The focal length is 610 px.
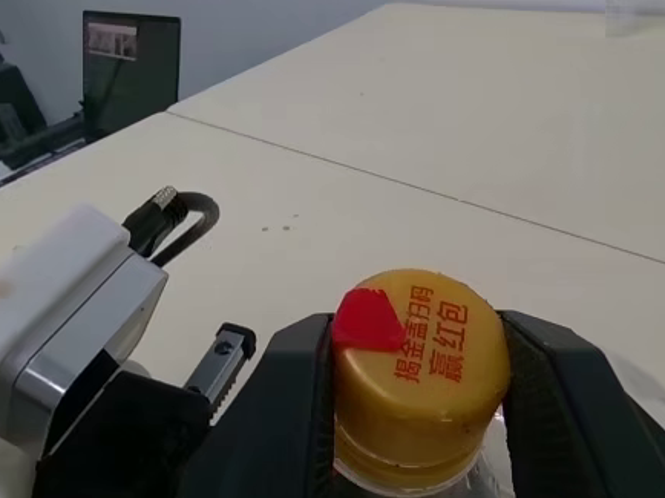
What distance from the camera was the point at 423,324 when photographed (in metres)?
0.089

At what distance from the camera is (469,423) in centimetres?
8.2

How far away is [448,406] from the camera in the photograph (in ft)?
0.263

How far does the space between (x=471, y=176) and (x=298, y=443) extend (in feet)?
1.240

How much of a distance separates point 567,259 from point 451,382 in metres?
0.272

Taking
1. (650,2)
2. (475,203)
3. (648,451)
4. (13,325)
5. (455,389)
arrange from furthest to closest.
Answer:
(650,2) → (475,203) → (13,325) → (455,389) → (648,451)

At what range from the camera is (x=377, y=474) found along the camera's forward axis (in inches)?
3.53

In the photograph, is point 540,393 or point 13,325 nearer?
point 540,393

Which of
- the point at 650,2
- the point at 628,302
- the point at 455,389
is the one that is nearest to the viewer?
the point at 455,389

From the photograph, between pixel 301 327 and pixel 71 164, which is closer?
pixel 301 327

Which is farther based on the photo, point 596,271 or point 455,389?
point 596,271

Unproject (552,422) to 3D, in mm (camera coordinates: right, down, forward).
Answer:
(26, 21, 70)

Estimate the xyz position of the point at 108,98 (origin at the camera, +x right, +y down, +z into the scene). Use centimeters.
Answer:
(-34.9, -23.3, 95.6)

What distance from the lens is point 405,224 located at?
1.290 feet

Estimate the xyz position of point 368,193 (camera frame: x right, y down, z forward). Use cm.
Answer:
(2.6, -3.9, 43.4)

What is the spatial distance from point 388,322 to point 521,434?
2.5 cm

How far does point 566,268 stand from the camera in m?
0.324

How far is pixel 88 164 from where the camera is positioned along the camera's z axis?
24.13 inches

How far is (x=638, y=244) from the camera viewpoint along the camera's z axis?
32.7cm

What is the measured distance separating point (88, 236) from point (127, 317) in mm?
20

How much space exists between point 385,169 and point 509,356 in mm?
377

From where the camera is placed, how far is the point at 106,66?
95.1 cm
